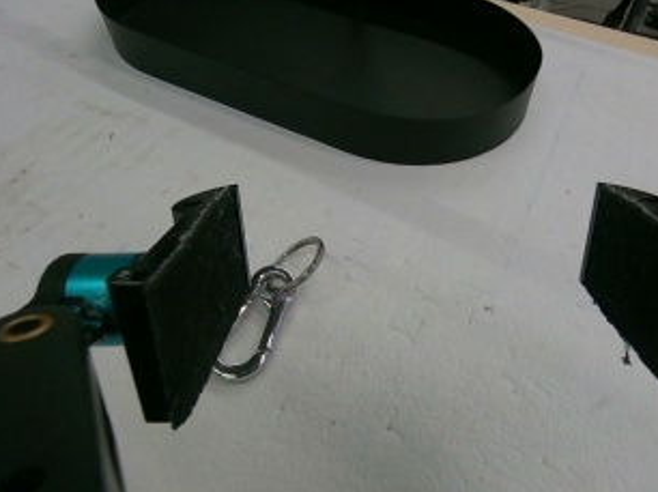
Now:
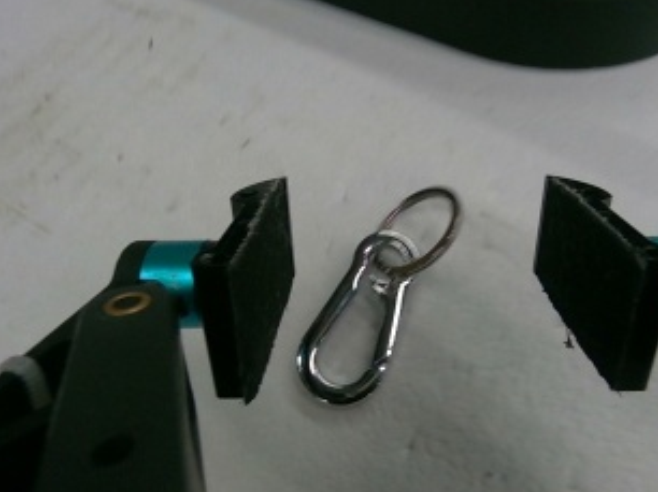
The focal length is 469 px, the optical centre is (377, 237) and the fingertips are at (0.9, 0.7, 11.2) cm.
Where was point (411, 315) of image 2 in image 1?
[290, 322]
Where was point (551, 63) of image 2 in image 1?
[401, 160]
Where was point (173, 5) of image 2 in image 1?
[131, 109]
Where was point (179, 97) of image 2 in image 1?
[131, 174]
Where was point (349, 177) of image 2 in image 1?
[255, 232]
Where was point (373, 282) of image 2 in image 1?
[263, 298]
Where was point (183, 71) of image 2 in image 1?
[136, 156]
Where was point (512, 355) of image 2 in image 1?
[357, 347]
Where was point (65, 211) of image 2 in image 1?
[33, 254]
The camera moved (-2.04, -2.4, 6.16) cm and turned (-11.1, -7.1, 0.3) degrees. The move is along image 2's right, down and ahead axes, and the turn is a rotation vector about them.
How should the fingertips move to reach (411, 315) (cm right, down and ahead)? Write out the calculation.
In image 1: (290, 322)
Lens distortion: small
With the camera's turn undone = (290, 322) rotated by (11.1, 7.1, -0.3) degrees = (350, 230)
Shift in y = 230 − 315 = -85 px
Pixels from centre = 230 − 237 = -7 px
Depth = (focal length × move down − pixels from centre × move ahead) / shift = (469 × (-2.4) − (-7) × 6.16) / (-85) = (-1125.6 − (-43.12)) / (-85) = -1082.48 / (-85) = 12.7 cm
Right of the camera = (x − centre x) × depth / focal length = (411 − 377) × 12.7 / 469 = 0.9 cm
Down from the camera = (y − centre y) × depth / focal length = (315 − 237) × 12.7 / 469 = 2.1 cm
From the fingertips = (right, down, depth) − fingertips = (0.9, 2.1, 12.7) − (0.9, 0.7, 11.2) = (0.0, 1.4, 1.5) cm
Between the fingers? no
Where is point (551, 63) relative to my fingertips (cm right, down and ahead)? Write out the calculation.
In image 1: (401, 160)
Lens distortion: small
With the camera's turn undone = (401, 160) rotated by (11.1, 7.1, -0.3) degrees = (462, 60)
Shift in x = 462 − 551 = -89 px
Pixels from centre = 462 − 377 = 85 px
Depth = (focal length × move right − pixels from centre × move ahead) / shift = (469 × (-2.04) − 85 × 6.16) / (-89) = (-956.76 − 523.6) / (-89) = -1480.36 / (-89) = 16.6 cm
Right of the camera = (x − centre x) × depth / focal length = (551 − 377) × 16.6 / 469 = 6.2 cm
Down from the camera = (y − centre y) × depth / focal length = (63 − 237) × 16.6 / 469 = -6.2 cm
From the fingertips = (right, down, depth) − fingertips = (6.2, -6.2, 16.6) − (0.9, 0.7, 11.2) = (5.3, -6.9, 5.4) cm
Between the fingers? no
